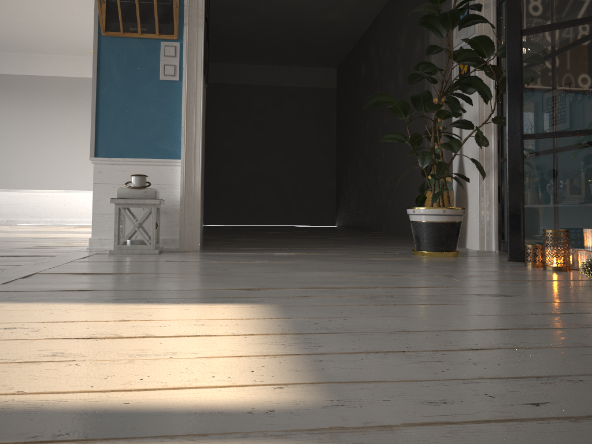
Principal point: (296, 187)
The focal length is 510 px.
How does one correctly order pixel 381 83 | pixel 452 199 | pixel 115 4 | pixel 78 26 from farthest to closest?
1. pixel 78 26
2. pixel 381 83
3. pixel 452 199
4. pixel 115 4

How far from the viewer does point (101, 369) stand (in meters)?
0.82

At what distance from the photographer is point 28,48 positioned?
8753 millimetres

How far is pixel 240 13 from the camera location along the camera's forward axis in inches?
279

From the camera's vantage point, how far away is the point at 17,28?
7.78 metres

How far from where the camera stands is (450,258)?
297cm

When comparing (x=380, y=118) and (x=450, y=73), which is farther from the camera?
(x=380, y=118)

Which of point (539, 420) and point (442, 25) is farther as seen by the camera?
point (442, 25)

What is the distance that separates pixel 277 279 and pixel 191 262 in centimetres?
78

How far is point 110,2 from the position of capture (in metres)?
3.38

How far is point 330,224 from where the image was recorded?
9.62 m

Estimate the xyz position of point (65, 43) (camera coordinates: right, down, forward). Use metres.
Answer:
(-3.79, -2.37, 8.42)

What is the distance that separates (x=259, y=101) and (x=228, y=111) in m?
0.60

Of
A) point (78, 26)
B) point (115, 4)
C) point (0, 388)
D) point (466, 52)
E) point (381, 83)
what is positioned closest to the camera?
point (0, 388)

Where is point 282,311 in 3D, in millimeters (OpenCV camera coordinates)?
(-35, 320, 1316)

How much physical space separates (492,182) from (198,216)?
2.07 meters

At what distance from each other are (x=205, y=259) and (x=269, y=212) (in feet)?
22.3

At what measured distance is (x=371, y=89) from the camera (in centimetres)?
733

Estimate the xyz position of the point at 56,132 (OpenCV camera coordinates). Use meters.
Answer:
(-4.23, -0.96, 9.05)

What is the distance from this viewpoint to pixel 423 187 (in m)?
3.39

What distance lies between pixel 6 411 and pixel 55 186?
9.20 metres

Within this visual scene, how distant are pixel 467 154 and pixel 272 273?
89.4 inches

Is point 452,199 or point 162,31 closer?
point 162,31
